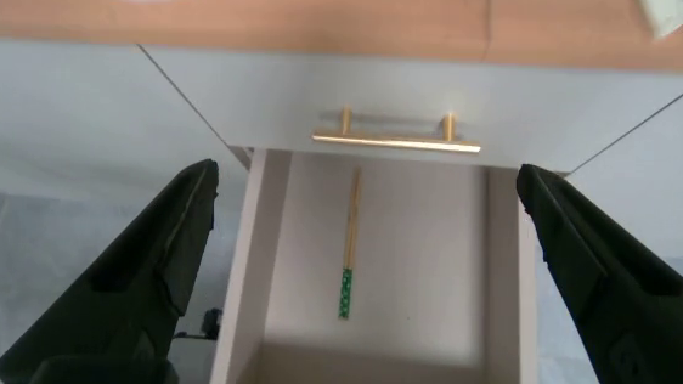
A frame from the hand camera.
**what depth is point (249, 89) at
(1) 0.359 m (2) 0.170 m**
1

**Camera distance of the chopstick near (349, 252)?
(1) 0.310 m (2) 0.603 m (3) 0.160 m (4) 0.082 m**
2

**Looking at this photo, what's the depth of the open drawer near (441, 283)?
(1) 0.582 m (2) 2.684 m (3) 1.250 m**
1

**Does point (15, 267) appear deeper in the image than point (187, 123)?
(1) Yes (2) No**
1

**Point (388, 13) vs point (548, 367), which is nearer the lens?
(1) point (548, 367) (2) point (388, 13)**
2

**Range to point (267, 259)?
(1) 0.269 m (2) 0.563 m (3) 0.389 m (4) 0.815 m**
2

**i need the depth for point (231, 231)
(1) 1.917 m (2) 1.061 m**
2

